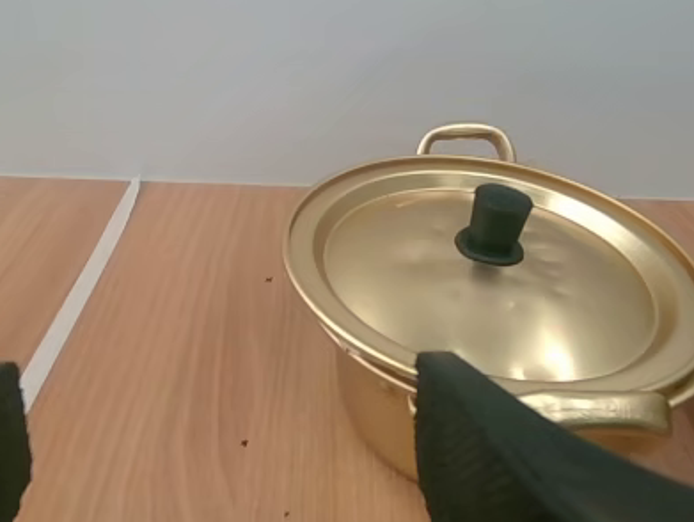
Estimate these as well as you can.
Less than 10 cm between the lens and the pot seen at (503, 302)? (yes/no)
No.

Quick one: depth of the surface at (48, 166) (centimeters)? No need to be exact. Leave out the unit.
49

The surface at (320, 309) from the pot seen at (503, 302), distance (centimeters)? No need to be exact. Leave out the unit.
7

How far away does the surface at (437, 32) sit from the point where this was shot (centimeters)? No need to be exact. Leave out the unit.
43

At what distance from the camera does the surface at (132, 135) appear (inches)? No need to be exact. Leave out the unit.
19

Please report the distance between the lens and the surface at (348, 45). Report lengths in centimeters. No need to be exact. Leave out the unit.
44

